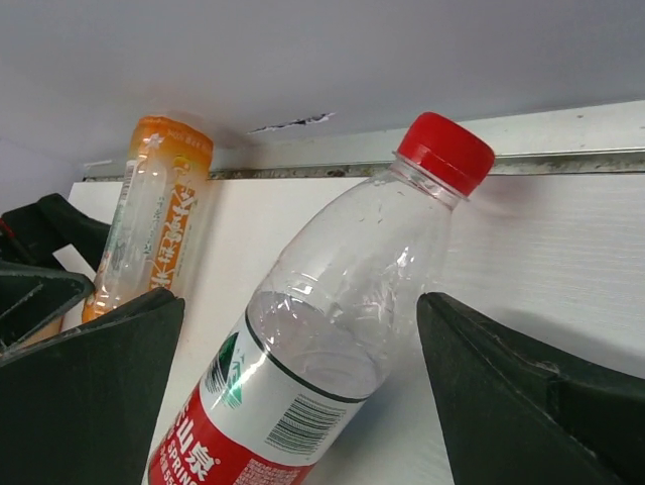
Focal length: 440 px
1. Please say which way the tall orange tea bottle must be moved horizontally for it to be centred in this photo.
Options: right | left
right
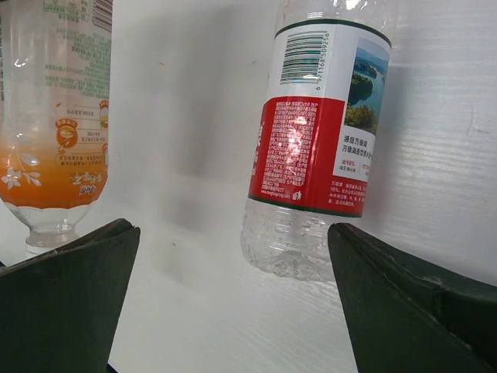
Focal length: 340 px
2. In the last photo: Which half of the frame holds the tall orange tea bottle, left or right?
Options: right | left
left
